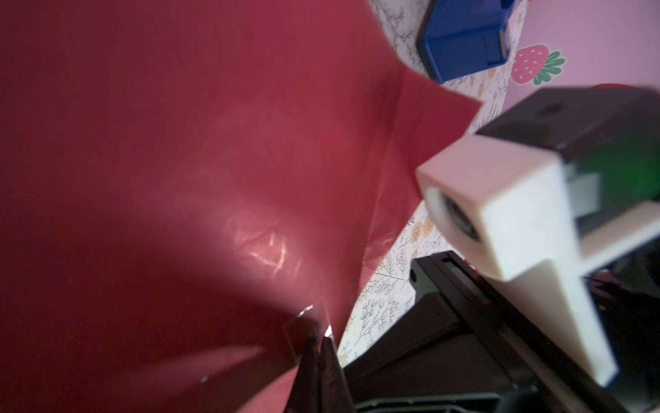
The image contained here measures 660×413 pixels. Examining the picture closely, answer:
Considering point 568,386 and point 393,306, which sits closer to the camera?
point 568,386

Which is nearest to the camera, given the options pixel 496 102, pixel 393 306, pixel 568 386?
pixel 568 386

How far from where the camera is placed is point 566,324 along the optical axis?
0.235ft

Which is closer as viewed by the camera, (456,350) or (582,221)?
(582,221)

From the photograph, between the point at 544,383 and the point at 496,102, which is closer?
the point at 544,383

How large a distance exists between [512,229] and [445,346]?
2.62 inches

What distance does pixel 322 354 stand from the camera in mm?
82

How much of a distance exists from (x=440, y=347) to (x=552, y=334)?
0.038 m

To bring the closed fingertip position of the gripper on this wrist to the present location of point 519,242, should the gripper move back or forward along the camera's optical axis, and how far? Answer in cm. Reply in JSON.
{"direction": "back", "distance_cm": 3.9}

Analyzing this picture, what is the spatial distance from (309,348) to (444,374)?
5.4cm

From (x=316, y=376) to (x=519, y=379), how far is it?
0.073m

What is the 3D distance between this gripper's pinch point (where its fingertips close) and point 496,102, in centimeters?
53.8

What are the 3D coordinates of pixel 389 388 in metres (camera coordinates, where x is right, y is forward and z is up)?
(0.029, 0.094, -0.065)

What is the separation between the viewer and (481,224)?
5.4 centimetres

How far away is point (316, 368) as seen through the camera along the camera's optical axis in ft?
0.245

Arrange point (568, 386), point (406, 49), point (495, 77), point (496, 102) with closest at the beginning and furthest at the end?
point (568, 386) < point (406, 49) < point (495, 77) < point (496, 102)

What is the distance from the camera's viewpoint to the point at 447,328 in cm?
10.2

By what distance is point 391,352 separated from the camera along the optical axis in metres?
0.103

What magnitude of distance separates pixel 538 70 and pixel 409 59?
17.90 inches

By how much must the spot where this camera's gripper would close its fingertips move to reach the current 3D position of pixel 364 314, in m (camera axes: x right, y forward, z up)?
(0.055, 0.190, -0.061)

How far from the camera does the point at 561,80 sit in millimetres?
445

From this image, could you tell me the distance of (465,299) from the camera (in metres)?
0.111

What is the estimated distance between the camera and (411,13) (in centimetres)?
20.8

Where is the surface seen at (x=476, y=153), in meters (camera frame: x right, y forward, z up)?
(0.043, 0.064, 0.016)

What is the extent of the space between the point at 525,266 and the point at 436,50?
0.767 ft

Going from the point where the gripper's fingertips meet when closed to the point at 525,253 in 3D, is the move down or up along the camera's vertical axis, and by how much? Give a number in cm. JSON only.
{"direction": "up", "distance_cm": 4.3}

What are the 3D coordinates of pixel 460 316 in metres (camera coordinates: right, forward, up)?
(0.064, 0.105, -0.043)
